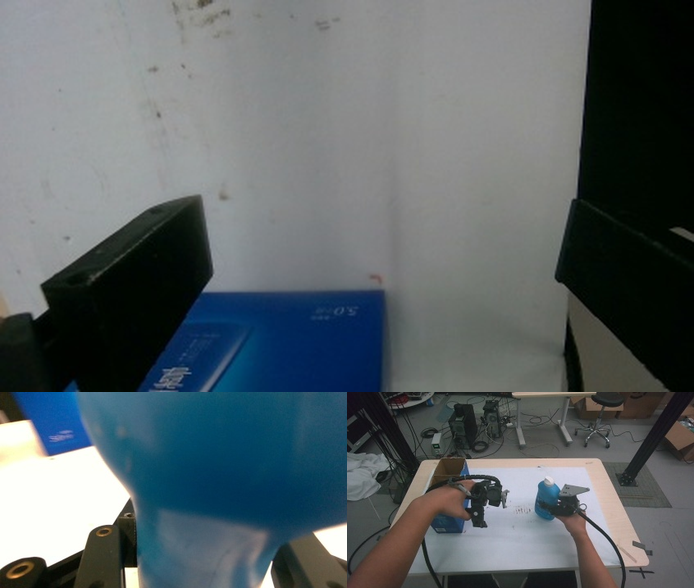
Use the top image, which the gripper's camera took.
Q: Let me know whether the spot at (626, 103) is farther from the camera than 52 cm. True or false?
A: false
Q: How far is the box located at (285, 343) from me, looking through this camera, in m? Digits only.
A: 0.235
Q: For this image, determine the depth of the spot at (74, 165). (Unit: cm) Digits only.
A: 28.4
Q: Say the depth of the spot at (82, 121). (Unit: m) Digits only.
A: 0.271
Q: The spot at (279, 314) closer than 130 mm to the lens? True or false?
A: false
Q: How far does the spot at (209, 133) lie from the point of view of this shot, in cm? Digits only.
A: 26.2
